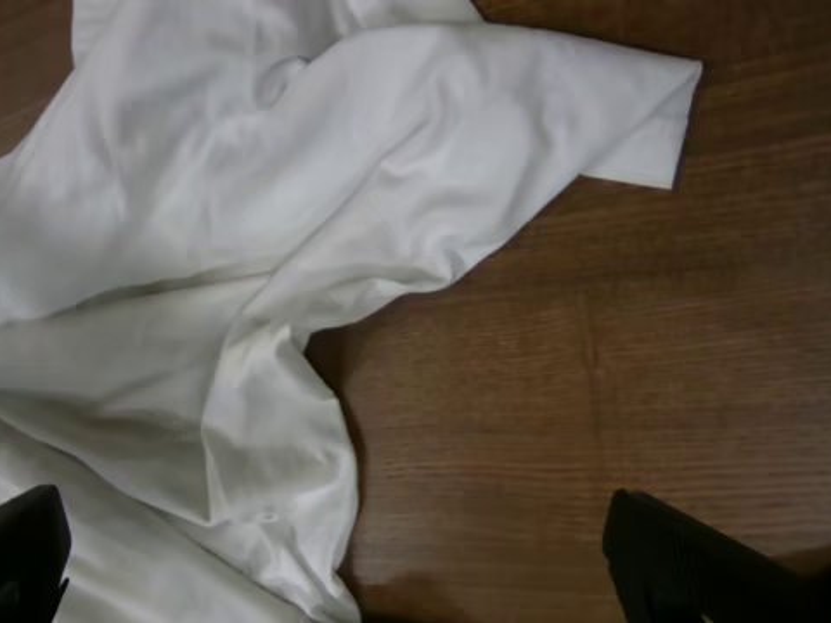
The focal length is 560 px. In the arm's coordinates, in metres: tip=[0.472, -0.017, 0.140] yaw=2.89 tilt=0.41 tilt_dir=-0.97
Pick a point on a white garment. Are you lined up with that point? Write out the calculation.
White garment: at (286, 156)
Where the gripper would land: (460, 337)
Offset right in the picture: about -0.079 m
Offset up in the picture: about 0.076 m
Picture right, in the arm's axes = (cos(yaw), sin(yaw)) = (cos(2.89), sin(2.89)) = (-0.969, 0.249)
Picture up, in the arm's axes = (-sin(yaw), cos(yaw)) = (-0.249, -0.969)
Move = offset right * picture right + offset up * picture up = -0.079 * (-0.969, 0.249) + 0.076 * (-0.249, -0.969) = (0.058, -0.093) m
New position = tip + move = (0.472, -0.017) + (0.058, -0.093) = (0.530, -0.110) m
Distance to move = sqrt(0.058^2 + (-0.093)^2) = 0.110 m
Lined up (within 0.02 m)? 0.110 >= 0.02, so no
